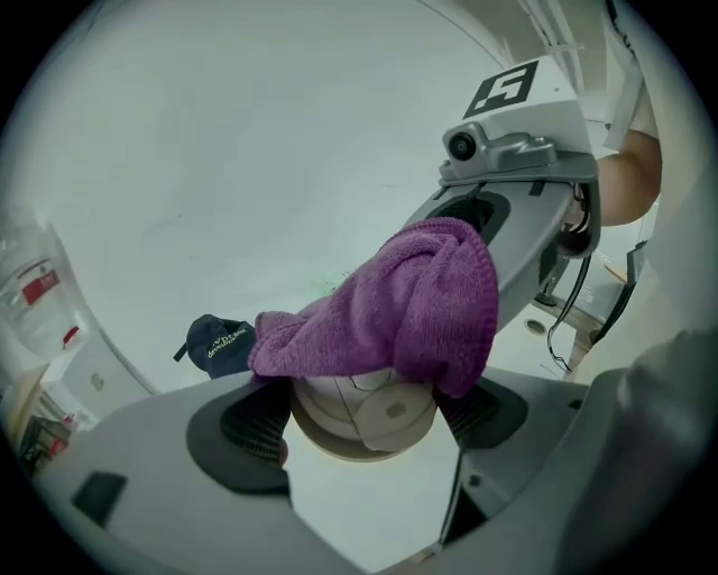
Input: Find the distance between the spot at pixel (327, 136) and the camera. I need it in cm. Digits only.
Output: 39.4
Input: Now determine: the spot at pixel (319, 264) or the spot at pixel (212, 337), which is farther from the camera?
Output: spot at pixel (319, 264)
Input: How far is the spot at pixel (327, 136) located from the spot at pixel (212, 337), in cm? Digits only.
Output: 58.1
Input: what's the real distance the spot at pixel (295, 173) to the spot at pixel (457, 253)
I need it in cm. Digits only.
Output: 50.7
Input: What's the as-the-crow-flies distance from the spot at pixel (254, 311) to the spot at pixel (319, 264), in cm? Digits only.
Output: 24.6
Input: Distance of the spot at pixel (316, 130) from the lens, in cm? Digits only.
Output: 37.5
Input: How far off is the spot at pixel (295, 173) from whoever took this picture, in cm? Digits only.
Output: 40.9
